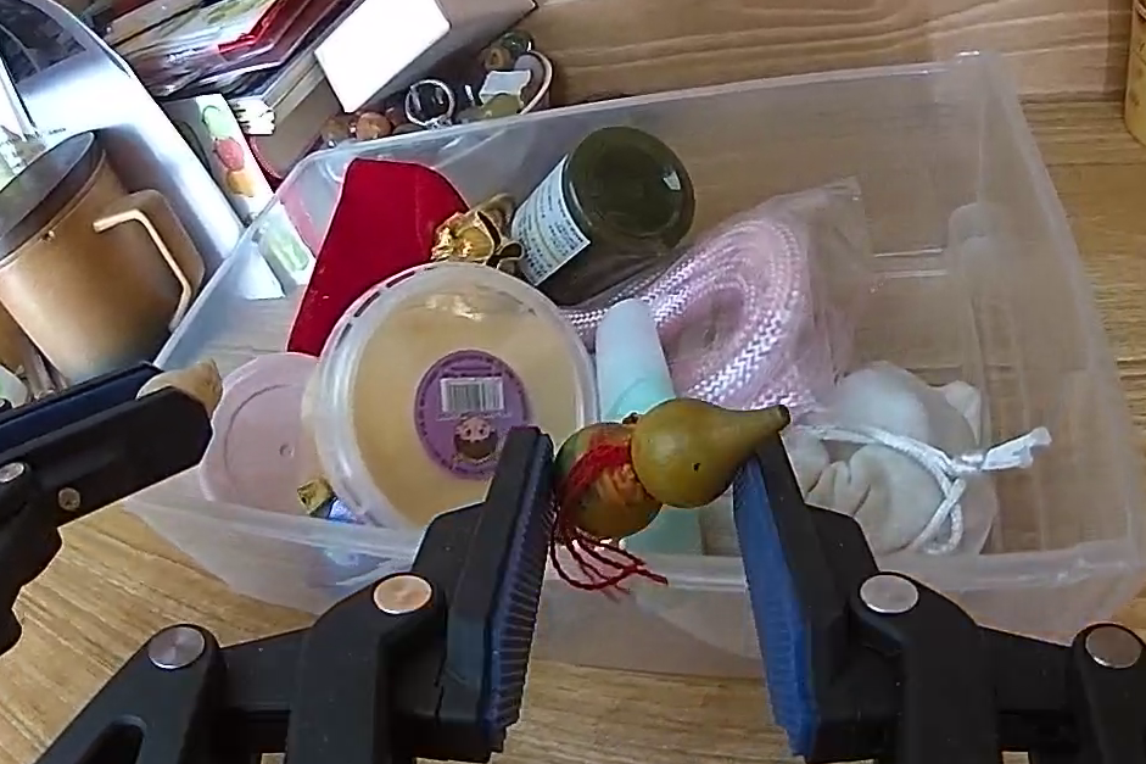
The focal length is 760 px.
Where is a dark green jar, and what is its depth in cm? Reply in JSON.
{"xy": [610, 210], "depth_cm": 21.1}
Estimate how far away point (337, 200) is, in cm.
29.6
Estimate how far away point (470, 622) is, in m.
0.076
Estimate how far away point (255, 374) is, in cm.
20.7
